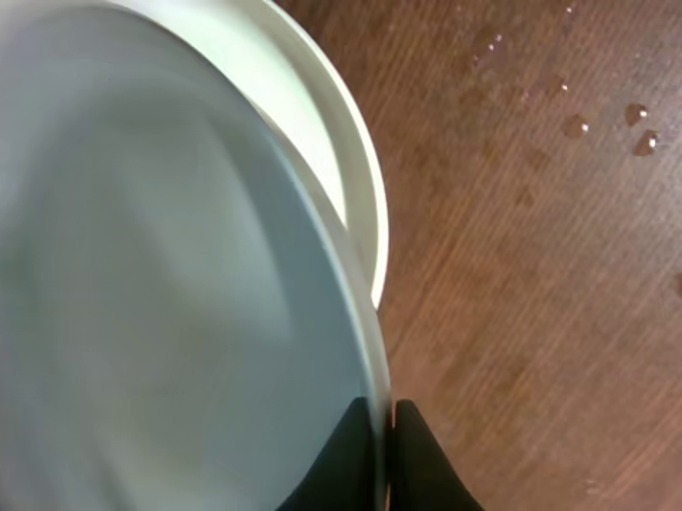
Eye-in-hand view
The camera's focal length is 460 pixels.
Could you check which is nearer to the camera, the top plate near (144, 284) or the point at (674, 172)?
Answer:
the top plate near (144, 284)
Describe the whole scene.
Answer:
A close-up wrist-camera view shows a pale grey-white dish held at the gripper's dark fingertips, with another white dish partly visible behind it. They are over a brown wood-grain surface with a few droplets of liquid on it.
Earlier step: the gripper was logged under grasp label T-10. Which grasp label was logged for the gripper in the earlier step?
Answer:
T-10
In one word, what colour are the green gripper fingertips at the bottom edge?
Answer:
Black
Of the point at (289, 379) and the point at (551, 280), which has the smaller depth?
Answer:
the point at (289, 379)
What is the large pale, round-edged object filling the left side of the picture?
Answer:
A plate or shallow dish
